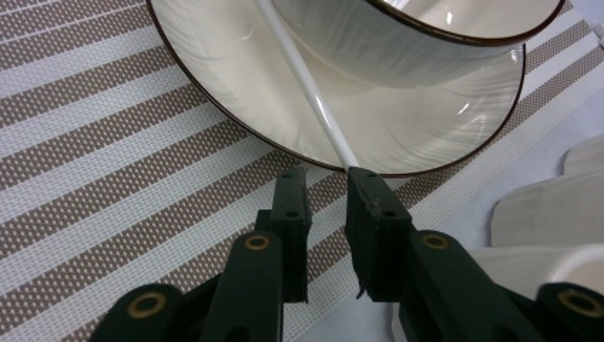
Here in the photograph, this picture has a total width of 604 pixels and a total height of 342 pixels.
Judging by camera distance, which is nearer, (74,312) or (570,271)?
(570,271)

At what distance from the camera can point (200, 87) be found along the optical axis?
10.5 centimetres

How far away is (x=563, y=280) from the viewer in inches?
3.17

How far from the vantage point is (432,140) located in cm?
14.6

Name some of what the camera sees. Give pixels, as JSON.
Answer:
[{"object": "chopstick", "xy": [306, 86]}]

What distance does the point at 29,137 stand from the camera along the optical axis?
0.384 ft

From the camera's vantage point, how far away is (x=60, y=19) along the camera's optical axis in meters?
0.132

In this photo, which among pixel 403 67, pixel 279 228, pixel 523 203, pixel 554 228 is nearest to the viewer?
pixel 279 228

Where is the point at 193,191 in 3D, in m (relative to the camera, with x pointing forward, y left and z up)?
(0.127, 0.045, -0.008)

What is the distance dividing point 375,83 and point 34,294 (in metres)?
0.142

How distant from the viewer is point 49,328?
103 mm

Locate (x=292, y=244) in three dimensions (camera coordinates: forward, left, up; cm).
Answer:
(7.3, 0.2, -1.7)

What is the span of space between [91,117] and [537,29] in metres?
0.164

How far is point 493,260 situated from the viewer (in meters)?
0.101

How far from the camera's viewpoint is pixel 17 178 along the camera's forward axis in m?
0.112

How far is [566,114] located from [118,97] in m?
0.261

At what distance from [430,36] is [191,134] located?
0.098 m

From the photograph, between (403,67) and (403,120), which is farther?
(403,120)
